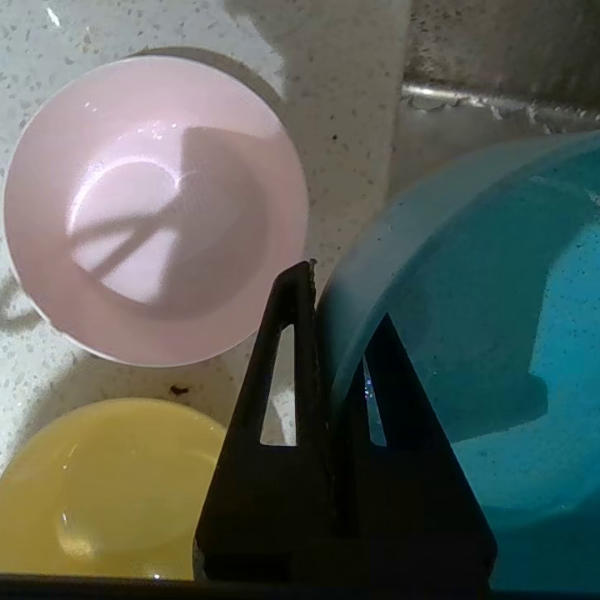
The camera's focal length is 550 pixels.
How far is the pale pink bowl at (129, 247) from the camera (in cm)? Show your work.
Physical size: about 12.1 cm
Opposite edges: (72, 339), (234, 79)
Size in pixels = sqrt((234 - 72)^2 + (339 - 79)^2) = 306 px
Depth = focal length * physical size / size in pixels = 550 * 12.1 / 306 = 21.7 cm
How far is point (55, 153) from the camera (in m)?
0.214
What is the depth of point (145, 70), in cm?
20.6
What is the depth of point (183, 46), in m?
0.243
